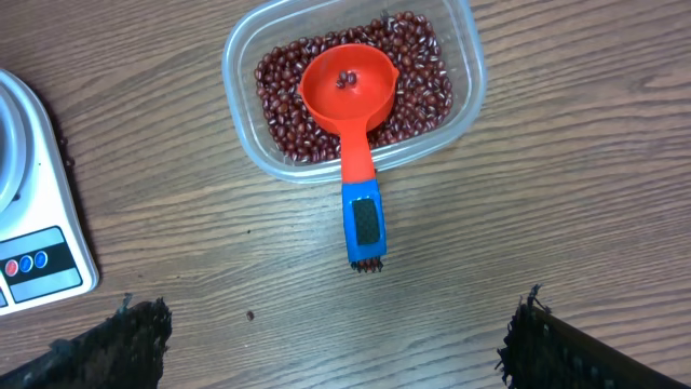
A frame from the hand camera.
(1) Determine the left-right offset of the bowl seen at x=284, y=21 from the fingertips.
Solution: 39 mm to the left
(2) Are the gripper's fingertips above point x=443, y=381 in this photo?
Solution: yes
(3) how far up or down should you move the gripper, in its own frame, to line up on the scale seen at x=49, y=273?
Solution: 116 mm down
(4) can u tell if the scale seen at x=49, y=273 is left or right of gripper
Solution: left
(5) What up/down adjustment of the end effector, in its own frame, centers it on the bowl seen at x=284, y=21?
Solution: 78 mm up
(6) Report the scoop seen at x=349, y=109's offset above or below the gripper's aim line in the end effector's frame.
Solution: 20 mm up
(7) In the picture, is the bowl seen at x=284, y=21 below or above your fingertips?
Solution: above
